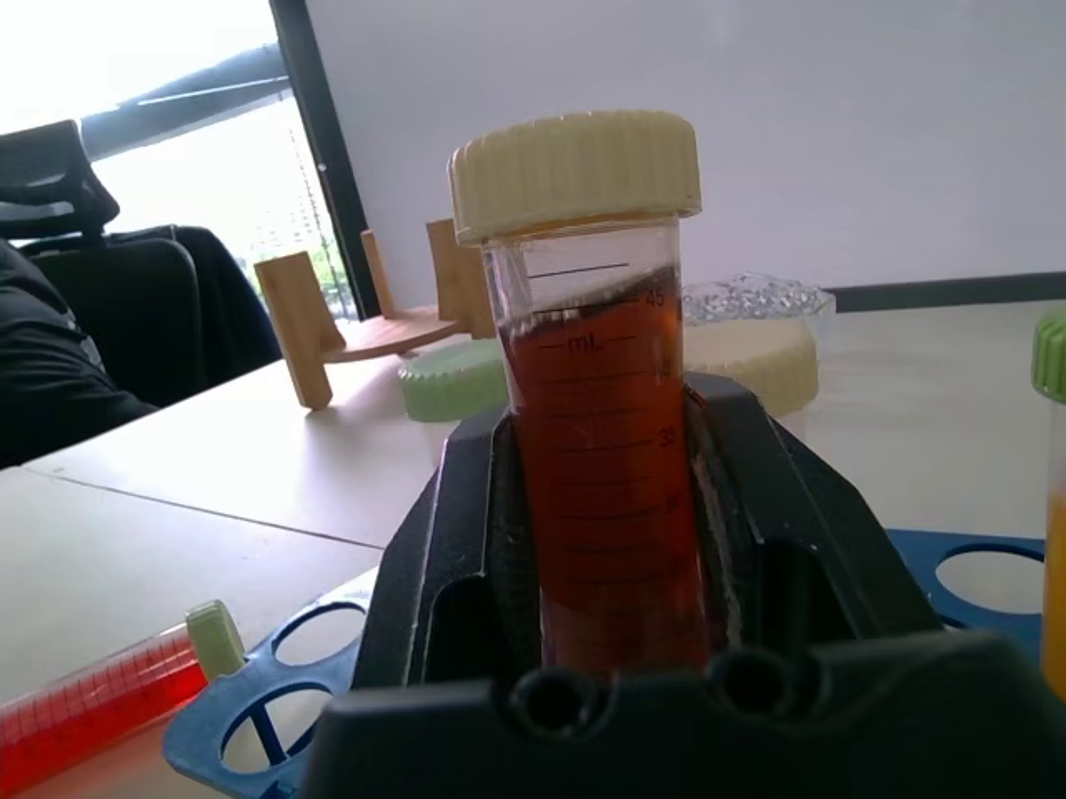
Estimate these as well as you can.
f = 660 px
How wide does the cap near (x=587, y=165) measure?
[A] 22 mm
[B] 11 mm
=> B
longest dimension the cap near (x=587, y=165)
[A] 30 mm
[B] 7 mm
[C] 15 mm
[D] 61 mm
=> A
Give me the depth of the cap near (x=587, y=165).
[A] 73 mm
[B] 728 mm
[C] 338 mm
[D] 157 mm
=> A
